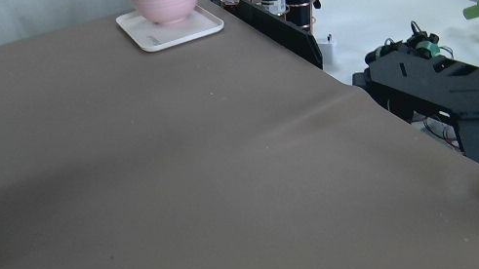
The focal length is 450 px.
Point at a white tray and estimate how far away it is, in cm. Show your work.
Location: (152, 37)
Endpoints: (126, 32), (222, 25)
Size in pixels = sqrt((222 - 126)^2 + (32 - 25)^2) = 96 px
Actual size: about 25.7 cm
Depth = focal length * actual size / size in pixels = 450 * 25.7 / 96 = 120.5 cm
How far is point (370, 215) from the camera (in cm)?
56.0
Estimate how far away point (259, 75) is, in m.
0.905
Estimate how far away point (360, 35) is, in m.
1.227
